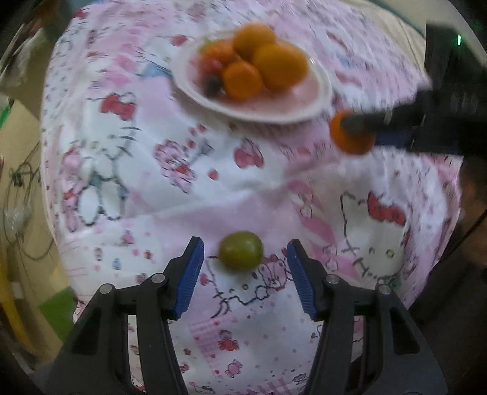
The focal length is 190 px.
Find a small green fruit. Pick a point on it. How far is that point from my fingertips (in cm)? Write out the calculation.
Where the fingertips would meet: pixel (244, 243), depth ≈ 13.1 cm
Small green fruit: pixel (240, 251), depth ≈ 12.3 cm
Forward = object depth − fingertip depth = 12.3 − 13.1 = -0.8 cm
Right of the fingertips ≈ -0.2 cm
Down from the fingertips ≈ 0.3 cm
Distance = √(forward² + right² + down²) = √((-0.8)² + (-0.2)² + 0.3²) = 0.9 cm
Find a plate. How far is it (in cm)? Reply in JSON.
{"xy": [317, 100], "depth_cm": 18.8}
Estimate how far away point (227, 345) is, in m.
0.110
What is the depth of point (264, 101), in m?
0.196
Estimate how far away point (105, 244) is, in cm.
11.3
